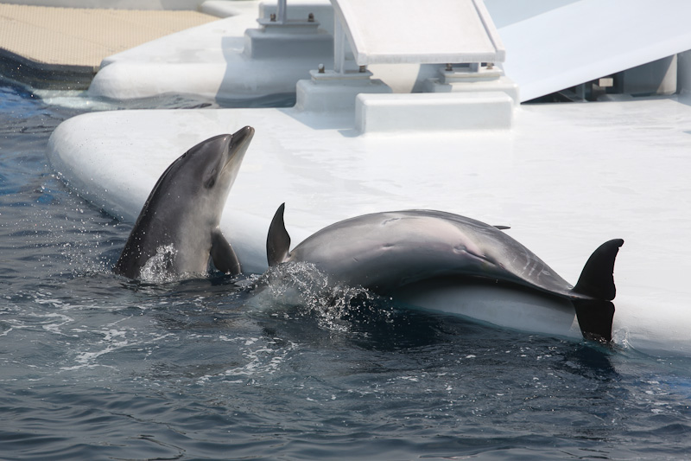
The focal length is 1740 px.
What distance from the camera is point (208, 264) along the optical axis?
1041 cm

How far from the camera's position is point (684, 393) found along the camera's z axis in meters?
7.27

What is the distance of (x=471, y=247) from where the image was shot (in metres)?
8.48

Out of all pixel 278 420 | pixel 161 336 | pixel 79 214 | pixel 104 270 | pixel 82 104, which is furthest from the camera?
pixel 82 104

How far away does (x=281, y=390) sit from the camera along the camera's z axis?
734cm

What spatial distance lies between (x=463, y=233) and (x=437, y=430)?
2.06 metres

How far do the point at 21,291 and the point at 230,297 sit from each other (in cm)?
115

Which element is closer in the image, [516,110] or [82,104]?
[516,110]

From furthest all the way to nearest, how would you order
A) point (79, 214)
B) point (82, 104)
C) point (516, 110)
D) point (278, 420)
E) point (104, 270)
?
point (82, 104) > point (516, 110) > point (79, 214) > point (104, 270) > point (278, 420)

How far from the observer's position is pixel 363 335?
8586 millimetres

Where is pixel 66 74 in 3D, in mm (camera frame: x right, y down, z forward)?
(-3522, -1966, 22031)

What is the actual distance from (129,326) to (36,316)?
1.75 feet

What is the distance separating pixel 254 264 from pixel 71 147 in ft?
15.2

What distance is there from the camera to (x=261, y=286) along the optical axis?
9250 millimetres

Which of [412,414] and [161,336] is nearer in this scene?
[412,414]

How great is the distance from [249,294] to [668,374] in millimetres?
2710

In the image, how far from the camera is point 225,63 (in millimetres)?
20547

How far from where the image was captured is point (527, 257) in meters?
8.52

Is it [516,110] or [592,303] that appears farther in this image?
[516,110]

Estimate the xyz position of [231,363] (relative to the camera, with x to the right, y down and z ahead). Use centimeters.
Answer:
(-51, 60, 787)

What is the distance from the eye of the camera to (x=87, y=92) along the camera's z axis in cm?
2067

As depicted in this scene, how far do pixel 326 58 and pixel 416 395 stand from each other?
1390 cm

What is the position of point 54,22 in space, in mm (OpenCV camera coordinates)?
(-4454, -3177, 26703)
